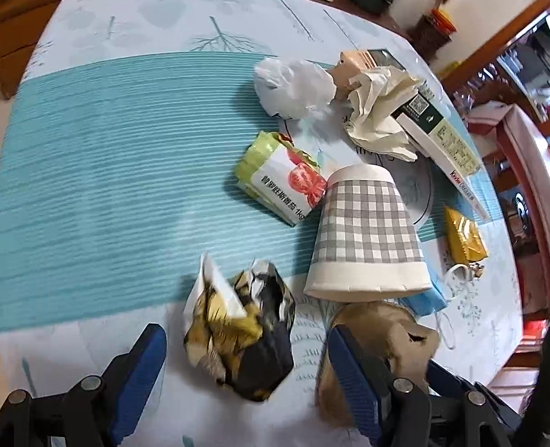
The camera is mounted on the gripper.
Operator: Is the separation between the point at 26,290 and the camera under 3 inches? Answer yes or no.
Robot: no
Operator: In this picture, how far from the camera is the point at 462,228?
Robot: approx. 10 inches
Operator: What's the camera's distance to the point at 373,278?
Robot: approx. 6 inches
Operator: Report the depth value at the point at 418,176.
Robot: approx. 11 inches
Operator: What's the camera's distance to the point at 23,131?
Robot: approx. 6 inches
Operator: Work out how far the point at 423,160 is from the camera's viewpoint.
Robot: approx. 12 inches
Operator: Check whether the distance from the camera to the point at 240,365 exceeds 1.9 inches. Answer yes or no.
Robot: yes
